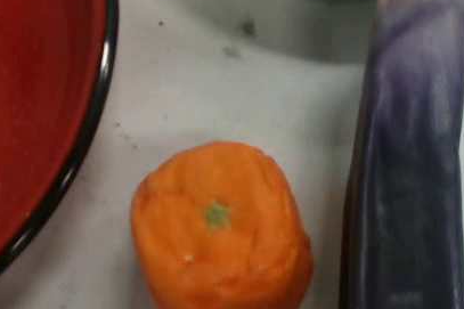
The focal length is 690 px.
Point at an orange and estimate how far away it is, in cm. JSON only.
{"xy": [221, 255], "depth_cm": 19.7}
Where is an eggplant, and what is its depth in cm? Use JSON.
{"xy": [409, 244], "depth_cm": 17.7}
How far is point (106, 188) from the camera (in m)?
0.26
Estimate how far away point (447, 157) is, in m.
0.18
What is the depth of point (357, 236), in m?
0.18
